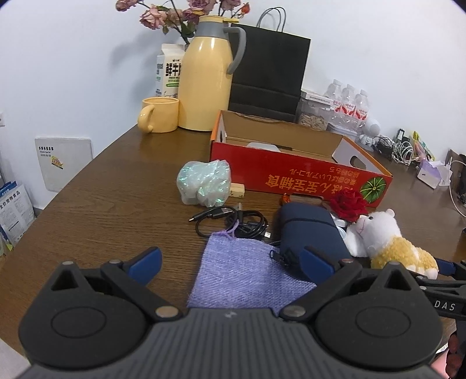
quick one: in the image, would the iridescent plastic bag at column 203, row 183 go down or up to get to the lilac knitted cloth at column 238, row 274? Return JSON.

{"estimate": "down"}

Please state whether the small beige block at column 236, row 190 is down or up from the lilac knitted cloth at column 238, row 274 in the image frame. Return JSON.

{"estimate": "up"}

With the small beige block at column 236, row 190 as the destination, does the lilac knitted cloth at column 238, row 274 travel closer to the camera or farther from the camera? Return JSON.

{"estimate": "farther"}

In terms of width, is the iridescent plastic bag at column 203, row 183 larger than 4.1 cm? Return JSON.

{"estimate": true}

